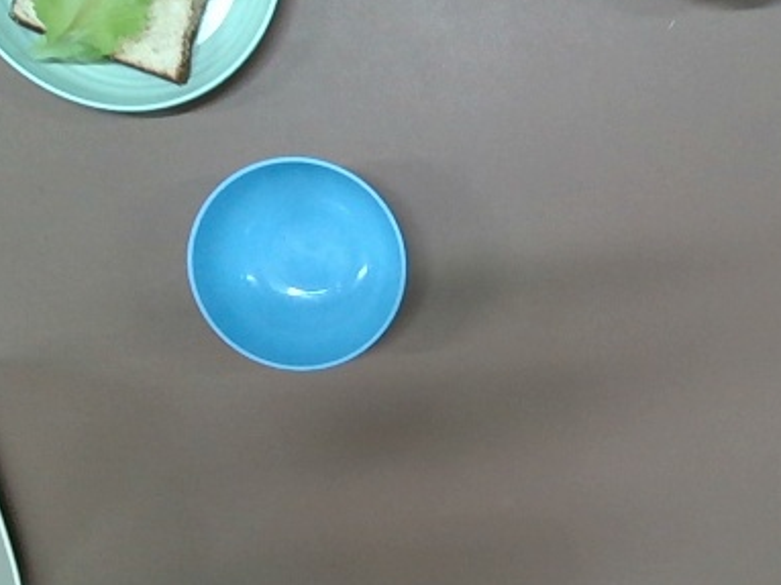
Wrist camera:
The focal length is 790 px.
Q1. how wide the blue bowl at pixel (x=294, y=245) is?
A1. To fit around the blue bowl at pixel (x=294, y=245), the fingers should spread 0.132 metres.

Q2. Depth of the blue bowl at pixel (x=294, y=245) from the viewer?
A2. Measured from the camera, the blue bowl at pixel (x=294, y=245) is 0.517 metres away.

